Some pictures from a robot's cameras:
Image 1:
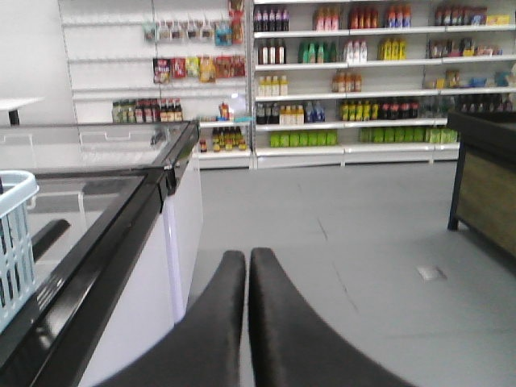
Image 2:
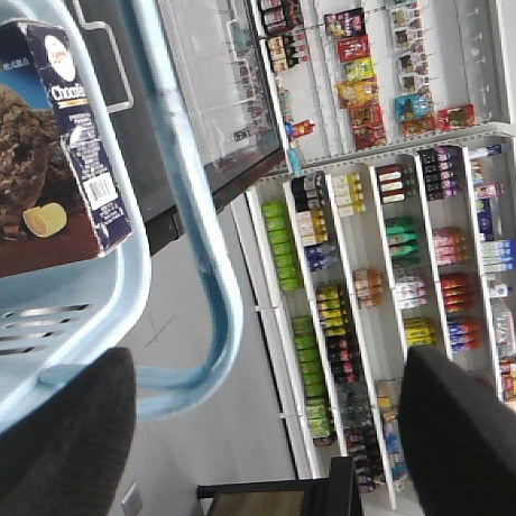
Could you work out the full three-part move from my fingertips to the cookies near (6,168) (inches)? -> 5.2 in to the left, 0.1 in up and 7.1 in forward.
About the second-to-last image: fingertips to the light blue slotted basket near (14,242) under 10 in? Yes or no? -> No
